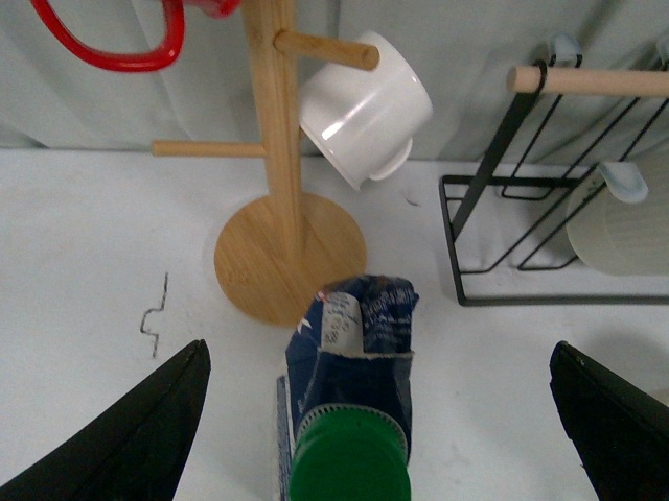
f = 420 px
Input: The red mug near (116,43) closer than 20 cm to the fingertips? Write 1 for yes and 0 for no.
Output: 0
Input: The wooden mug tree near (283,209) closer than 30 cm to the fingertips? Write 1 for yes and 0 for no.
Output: 1
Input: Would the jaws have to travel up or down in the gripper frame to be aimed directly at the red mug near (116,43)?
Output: up
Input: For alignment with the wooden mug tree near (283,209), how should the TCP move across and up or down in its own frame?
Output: 4.1 cm left, 4.0 cm down
